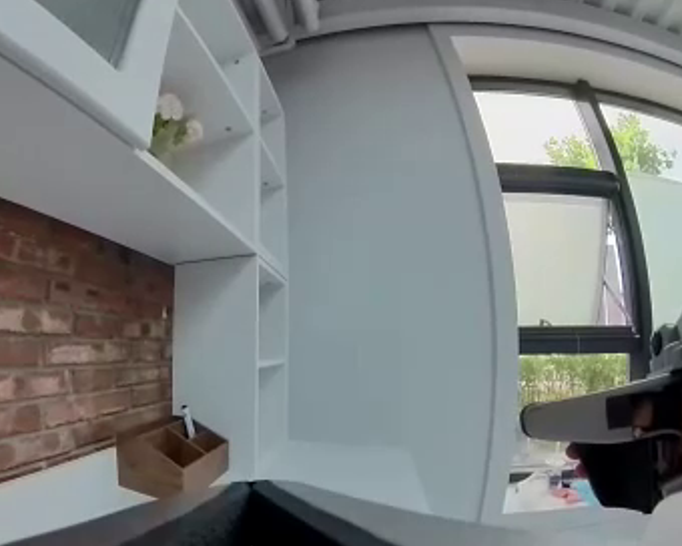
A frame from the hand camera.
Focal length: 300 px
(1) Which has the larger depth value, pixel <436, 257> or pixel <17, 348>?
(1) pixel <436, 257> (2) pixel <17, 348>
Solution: (1)
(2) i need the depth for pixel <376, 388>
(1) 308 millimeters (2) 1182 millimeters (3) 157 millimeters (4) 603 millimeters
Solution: (2)
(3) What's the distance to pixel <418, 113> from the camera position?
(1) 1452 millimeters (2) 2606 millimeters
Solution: (1)
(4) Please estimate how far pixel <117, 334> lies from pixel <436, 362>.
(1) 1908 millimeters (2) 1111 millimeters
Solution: (2)
